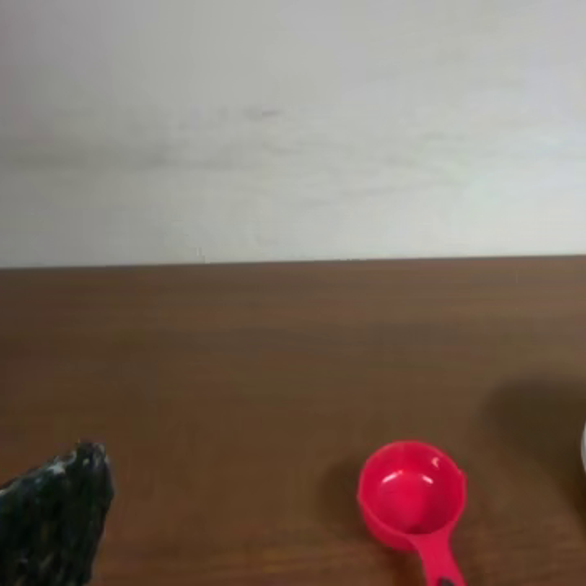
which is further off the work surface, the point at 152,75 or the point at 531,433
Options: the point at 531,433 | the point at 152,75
the point at 152,75
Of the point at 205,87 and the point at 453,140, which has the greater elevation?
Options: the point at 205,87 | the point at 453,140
the point at 205,87
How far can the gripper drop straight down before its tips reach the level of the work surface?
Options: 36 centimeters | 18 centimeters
18 centimeters
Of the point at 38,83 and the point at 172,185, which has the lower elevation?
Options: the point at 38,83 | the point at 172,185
the point at 172,185
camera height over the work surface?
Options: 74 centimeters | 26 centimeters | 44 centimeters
26 centimeters
